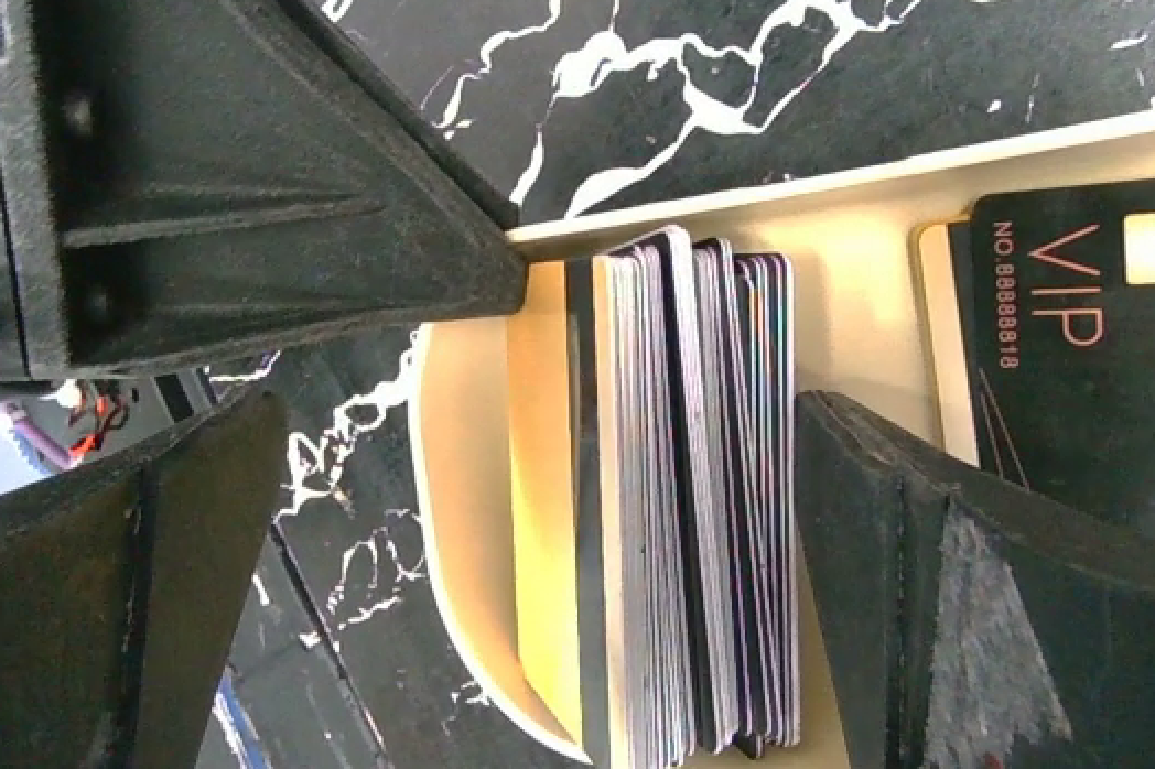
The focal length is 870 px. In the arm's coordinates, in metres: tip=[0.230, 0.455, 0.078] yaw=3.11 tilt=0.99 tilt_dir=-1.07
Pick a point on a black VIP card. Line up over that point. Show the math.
Black VIP card: at (1125, 369)
Going straight down, the gripper lands at: (550, 399)
Offset right in the picture ≈ 0.085 m
Offset up in the picture ≈ 0.010 m
Picture right, in the arm's axes = (cos(yaw), sin(yaw)) = (cos(3.11), sin(3.11)) = (-1.000, 0.032)
Picture up, in the arm's axes = (-sin(yaw), cos(yaw)) = (-0.032, -1.000)
Move = offset right * picture right + offset up * picture up = 0.085 * (-1.000, 0.032) + 0.010 * (-0.032, -1.000) = (-0.085, -0.007) m
Target = tip + move = (0.230, 0.455) + (-0.085, -0.007) = (0.145, 0.448) m
Length of the move = sqrt((-0.085)^2 + (-0.007)^2) = 0.085 m
Lined up already (within 0.02 m)? 0.085 >= 0.02, so no
